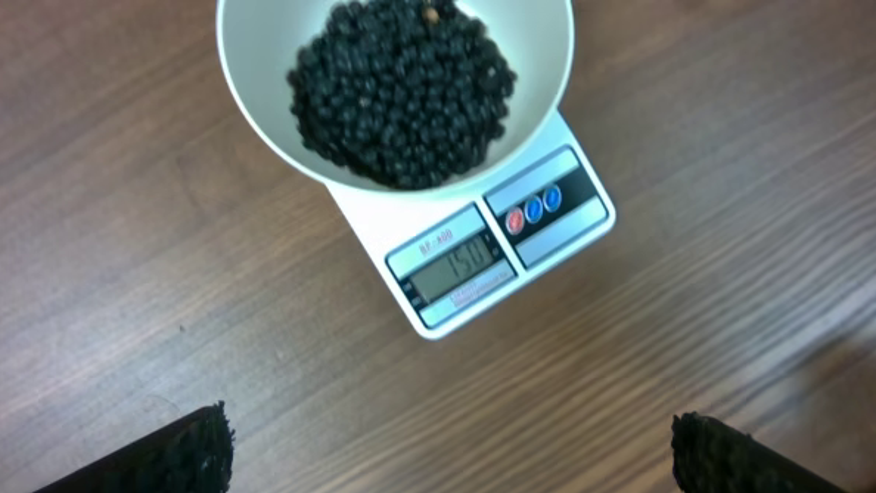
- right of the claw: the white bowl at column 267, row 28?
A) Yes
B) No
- B
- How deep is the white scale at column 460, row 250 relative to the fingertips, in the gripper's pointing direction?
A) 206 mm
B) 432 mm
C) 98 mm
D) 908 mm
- A
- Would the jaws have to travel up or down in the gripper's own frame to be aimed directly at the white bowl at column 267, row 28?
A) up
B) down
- A
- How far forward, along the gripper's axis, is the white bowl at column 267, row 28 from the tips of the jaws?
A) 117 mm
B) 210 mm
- B
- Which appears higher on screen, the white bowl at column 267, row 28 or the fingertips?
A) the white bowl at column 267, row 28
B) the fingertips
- A
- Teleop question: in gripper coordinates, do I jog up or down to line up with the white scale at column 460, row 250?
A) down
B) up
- A
